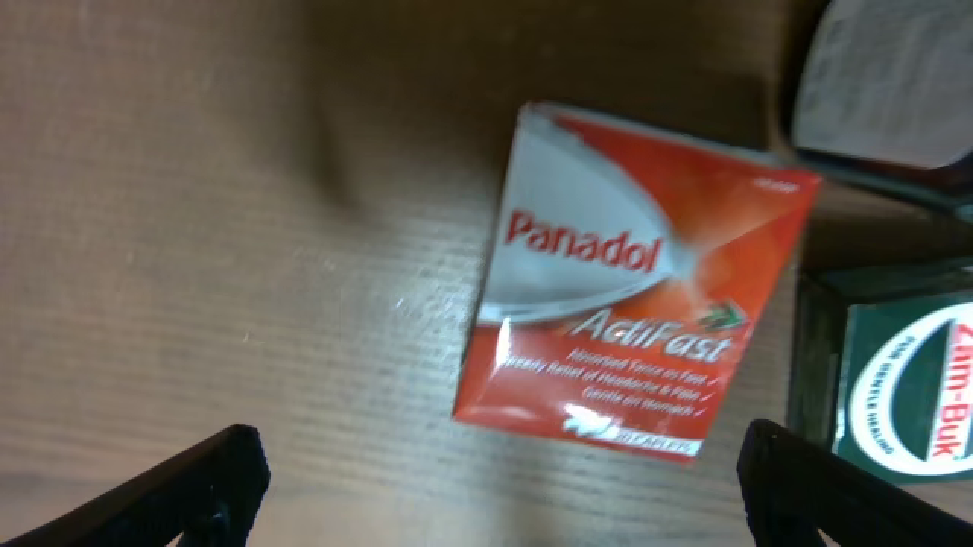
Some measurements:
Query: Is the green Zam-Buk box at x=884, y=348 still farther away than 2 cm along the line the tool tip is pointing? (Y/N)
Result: Y.
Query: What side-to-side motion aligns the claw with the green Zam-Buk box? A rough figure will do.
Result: Right by 11 cm.
